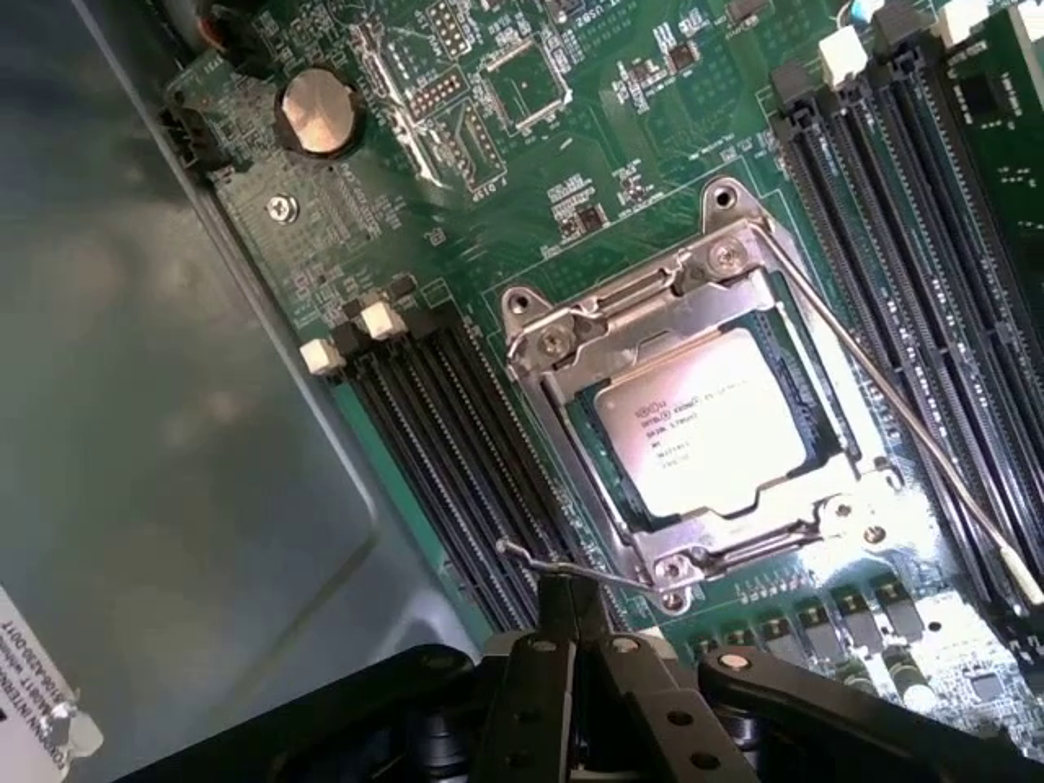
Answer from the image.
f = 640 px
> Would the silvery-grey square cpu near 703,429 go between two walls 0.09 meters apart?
Yes
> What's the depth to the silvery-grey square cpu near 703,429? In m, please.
0.16
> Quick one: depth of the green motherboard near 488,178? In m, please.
0.16
